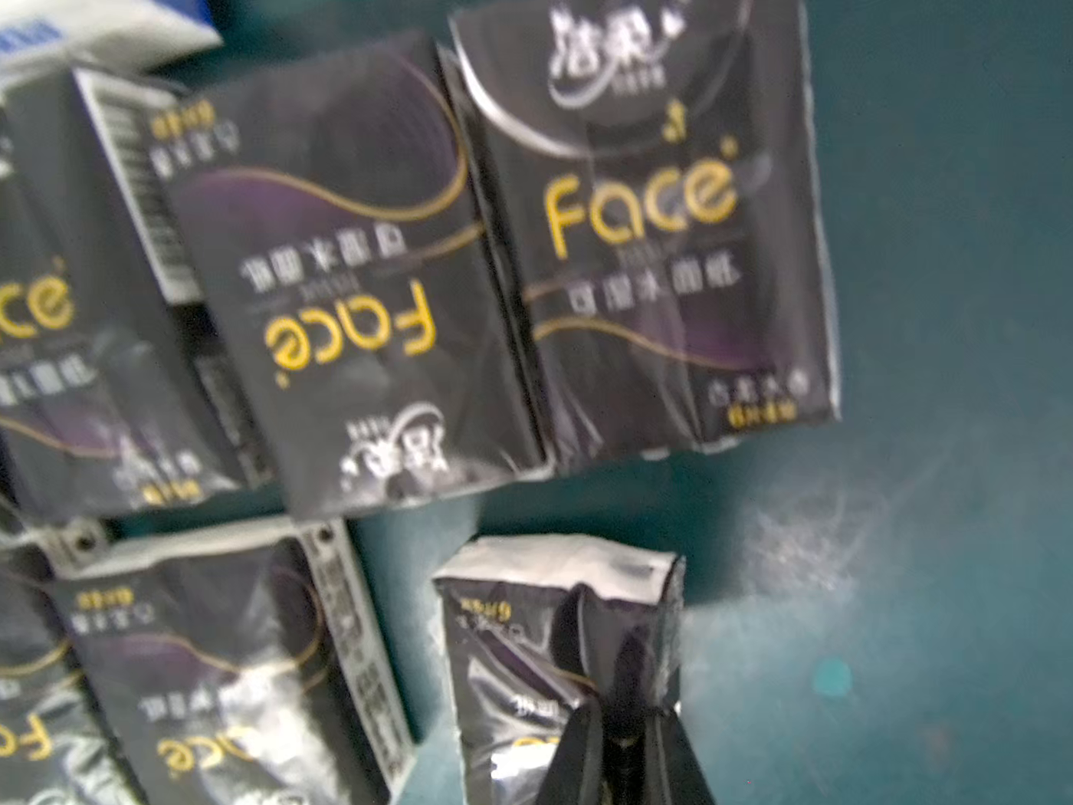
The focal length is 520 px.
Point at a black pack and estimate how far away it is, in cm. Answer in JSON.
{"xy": [313, 161], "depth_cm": 7.4}
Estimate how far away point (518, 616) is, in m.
0.093
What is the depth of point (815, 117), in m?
0.092
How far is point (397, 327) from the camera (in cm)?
7.9
